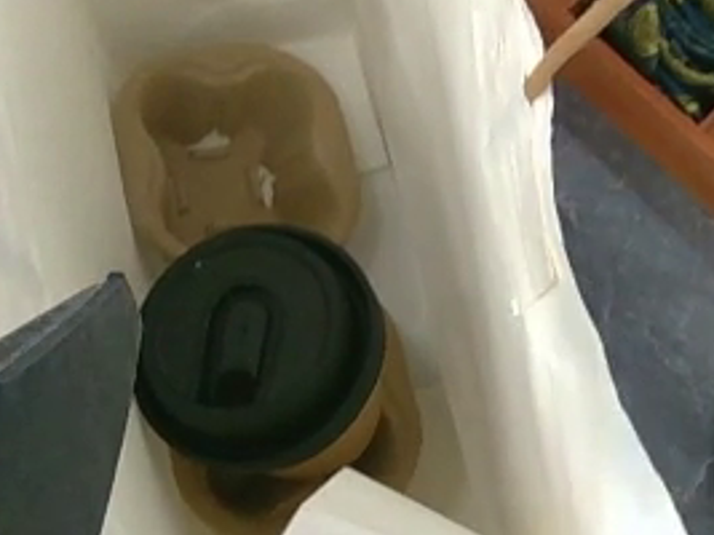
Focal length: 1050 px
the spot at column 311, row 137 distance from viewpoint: 48.3 centimeters
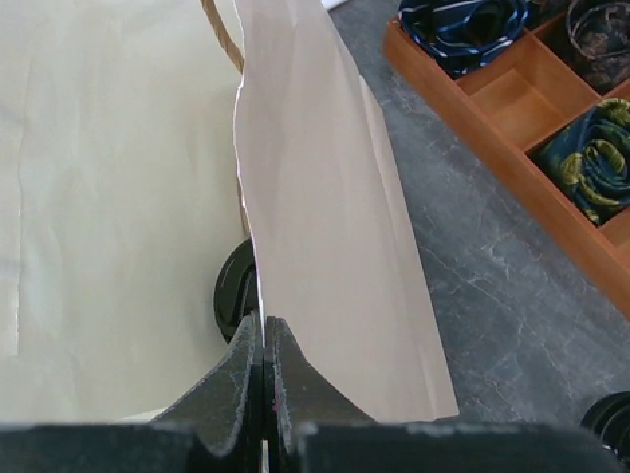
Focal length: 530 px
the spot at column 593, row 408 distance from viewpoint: 39.3 centimeters
